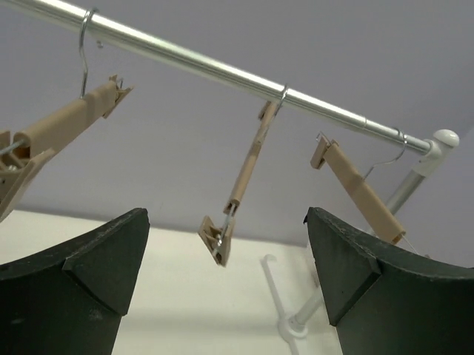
Measure the sideways offset of the beige clip at (386, 225) from the jaws. [millimetres]
Answer:
right: 178 mm
how far forward along the tool axis is the beige clip at (386, 225) relative to the finger tips
[millimetres]
Answer:
around 90 mm
